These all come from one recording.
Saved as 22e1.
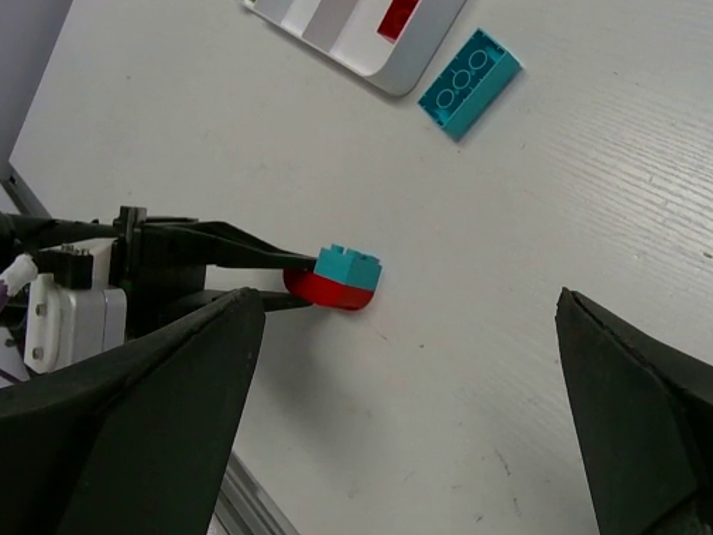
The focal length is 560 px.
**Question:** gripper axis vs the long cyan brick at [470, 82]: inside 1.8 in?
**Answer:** no

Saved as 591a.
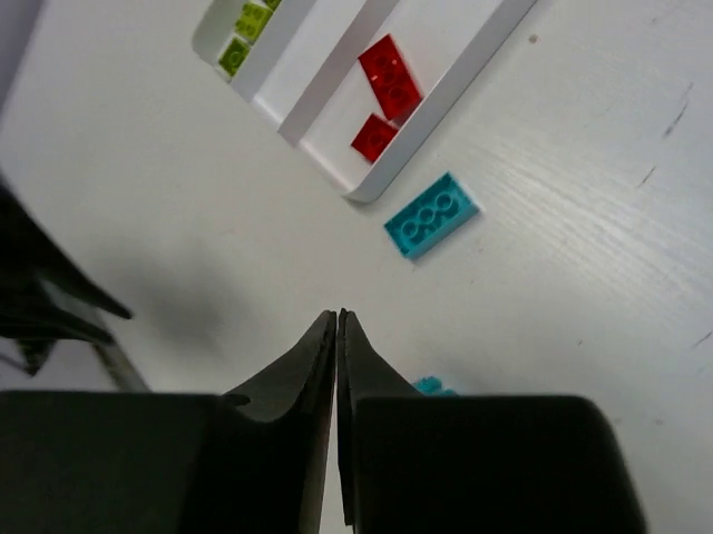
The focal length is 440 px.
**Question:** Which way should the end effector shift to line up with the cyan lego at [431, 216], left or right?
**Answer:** For the cyan lego at [431, 216], it's right.

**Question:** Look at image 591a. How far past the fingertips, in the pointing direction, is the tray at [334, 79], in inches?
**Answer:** It's 11.5 in.

